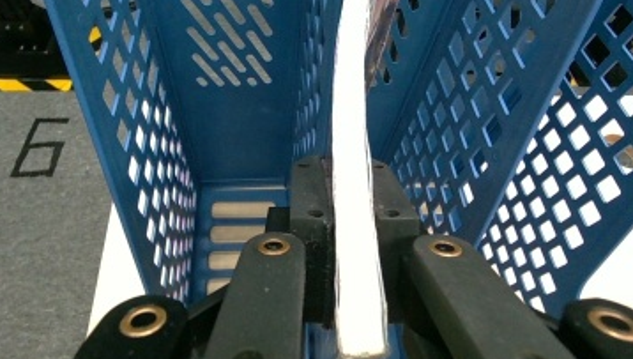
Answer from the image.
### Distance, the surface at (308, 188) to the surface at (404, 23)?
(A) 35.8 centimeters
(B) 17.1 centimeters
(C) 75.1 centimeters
B

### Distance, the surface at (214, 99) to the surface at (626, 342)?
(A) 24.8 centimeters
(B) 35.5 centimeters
A

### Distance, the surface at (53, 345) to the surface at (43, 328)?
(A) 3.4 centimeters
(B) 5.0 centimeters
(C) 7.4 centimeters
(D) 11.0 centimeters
B

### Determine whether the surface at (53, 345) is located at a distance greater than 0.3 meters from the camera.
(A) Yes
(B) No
A

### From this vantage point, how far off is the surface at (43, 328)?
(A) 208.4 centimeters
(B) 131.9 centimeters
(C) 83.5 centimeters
C

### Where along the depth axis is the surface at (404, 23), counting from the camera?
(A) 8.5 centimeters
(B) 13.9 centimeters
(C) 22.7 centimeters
C

